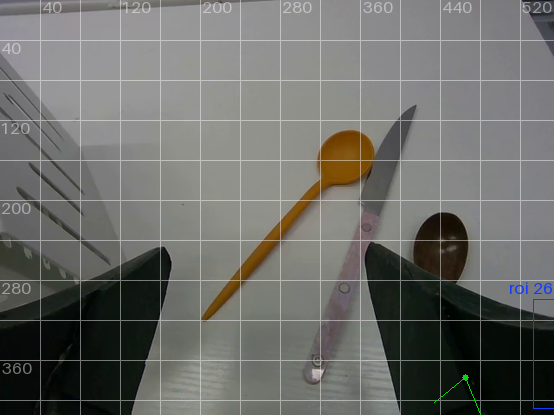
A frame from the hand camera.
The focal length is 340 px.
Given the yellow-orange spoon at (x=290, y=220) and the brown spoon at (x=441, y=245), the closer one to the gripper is the yellow-orange spoon.
